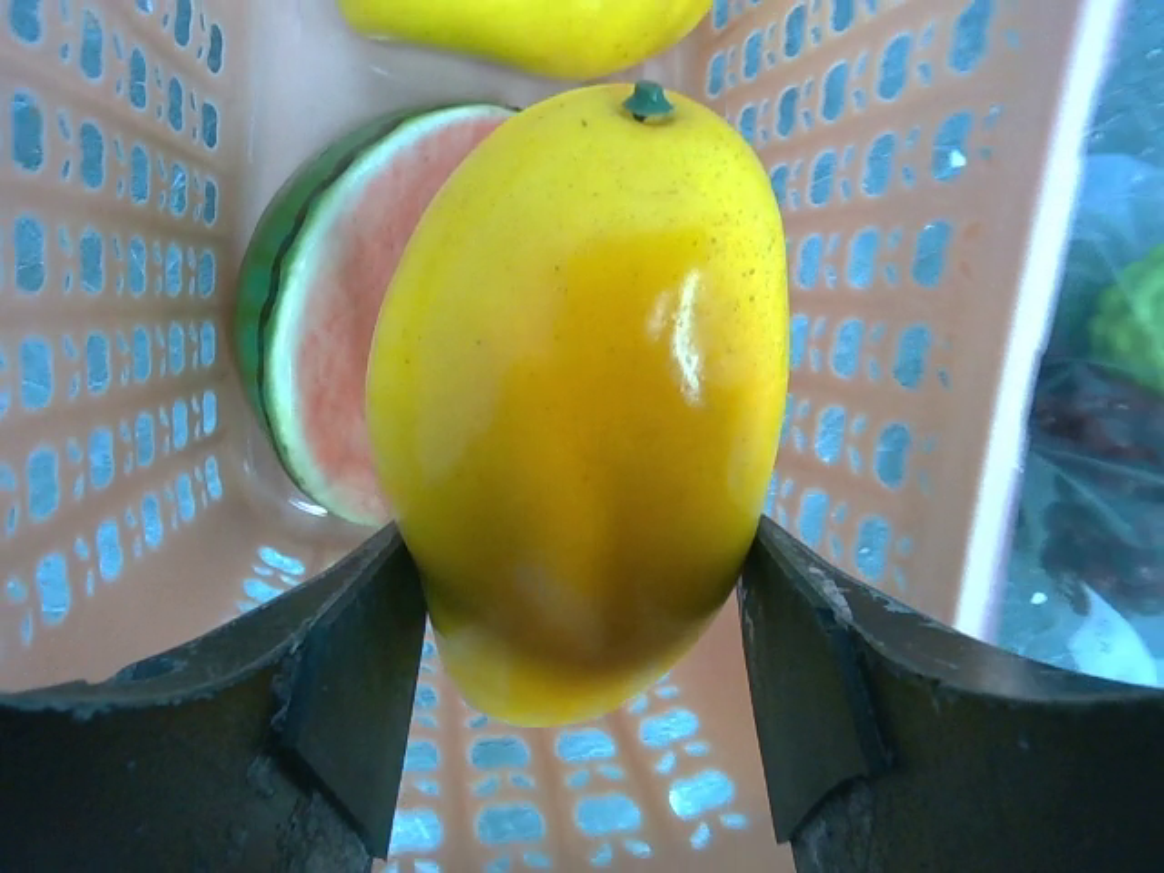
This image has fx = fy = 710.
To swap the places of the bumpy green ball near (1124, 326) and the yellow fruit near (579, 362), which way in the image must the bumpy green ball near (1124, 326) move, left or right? Left
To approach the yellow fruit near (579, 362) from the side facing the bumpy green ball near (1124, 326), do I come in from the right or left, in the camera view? Right
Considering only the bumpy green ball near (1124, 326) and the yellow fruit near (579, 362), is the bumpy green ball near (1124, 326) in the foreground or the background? The background
